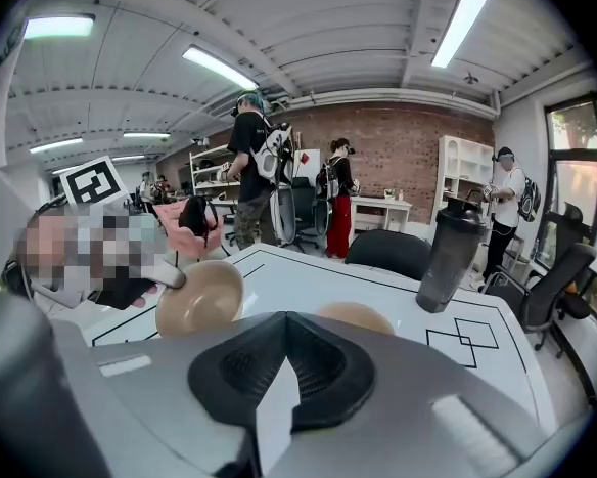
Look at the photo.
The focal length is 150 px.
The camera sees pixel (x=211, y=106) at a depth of 2.466 metres.
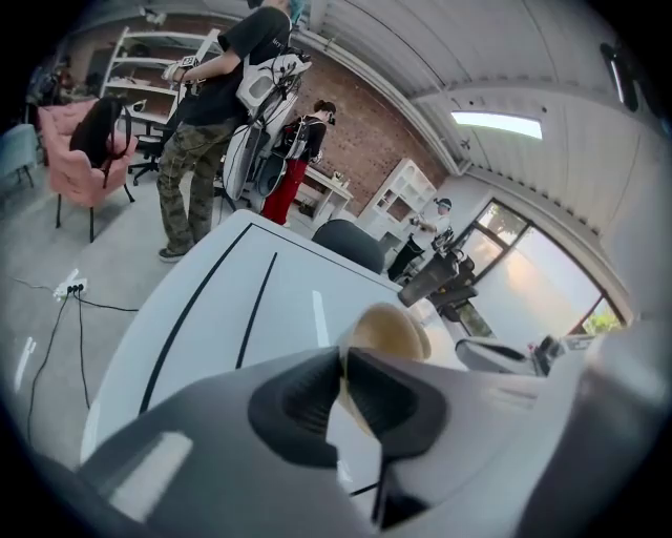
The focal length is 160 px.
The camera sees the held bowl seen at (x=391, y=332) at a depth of 0.149 metres.
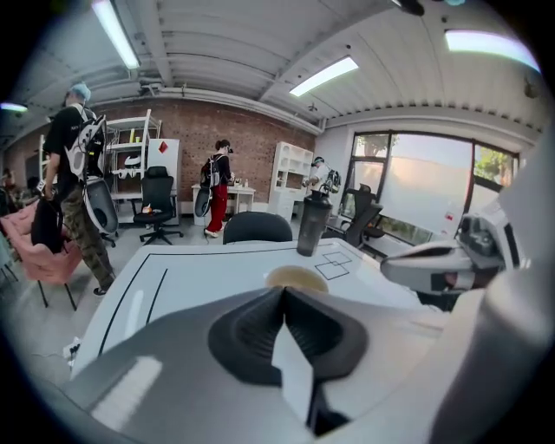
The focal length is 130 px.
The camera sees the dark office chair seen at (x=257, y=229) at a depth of 0.828 metres.
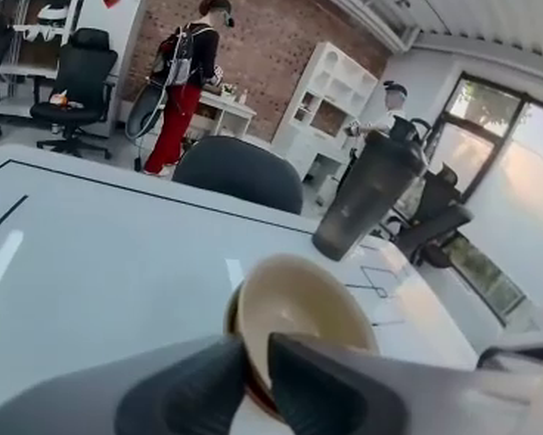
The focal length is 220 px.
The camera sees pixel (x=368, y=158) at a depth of 0.280 metres.
